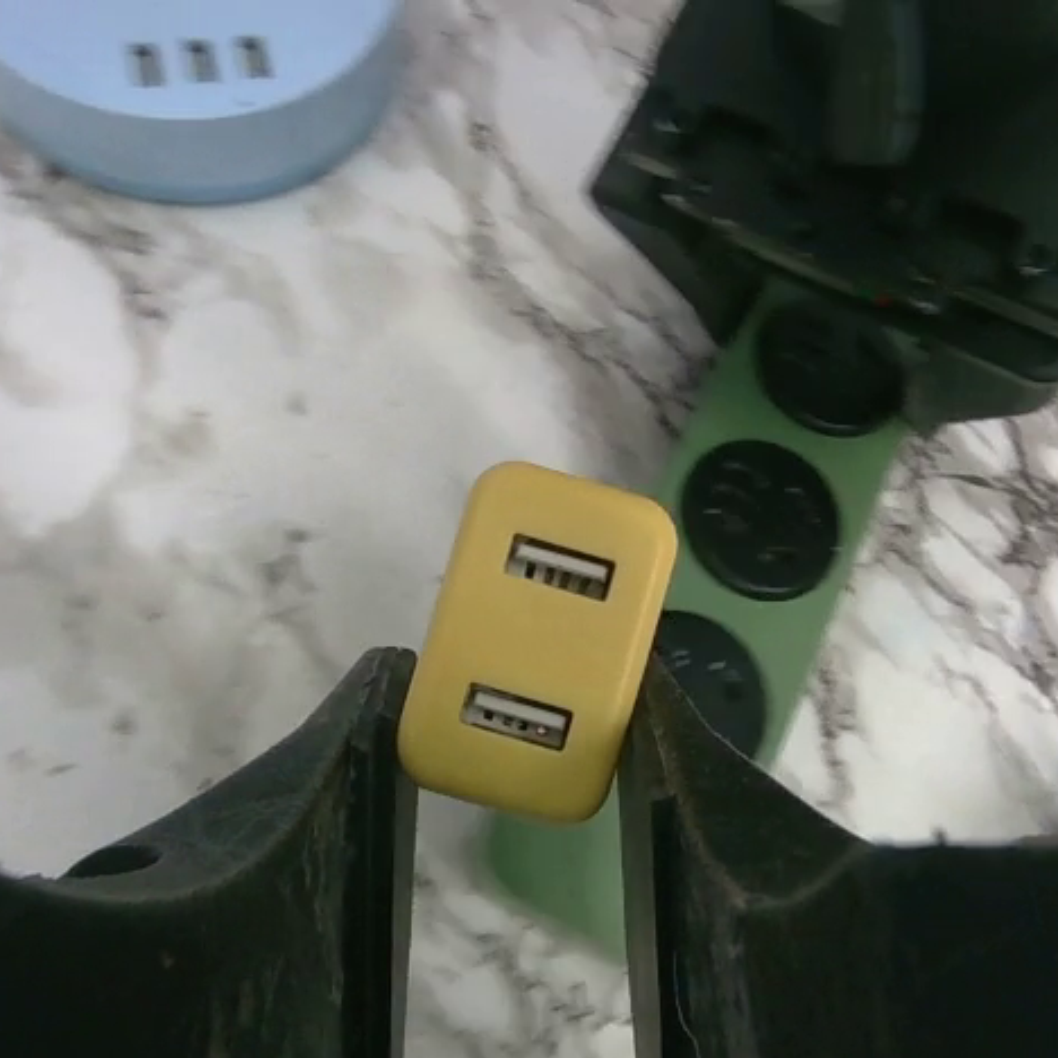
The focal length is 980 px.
In image pixel coordinates, with x growing rightward, does the yellow USB plug have a larger x value than the green power strip?
a. no b. yes
-> a
If the yellow USB plug is handed over to where the green power strip sits, which way does it travel in the image, left or right?
a. left b. right
-> b
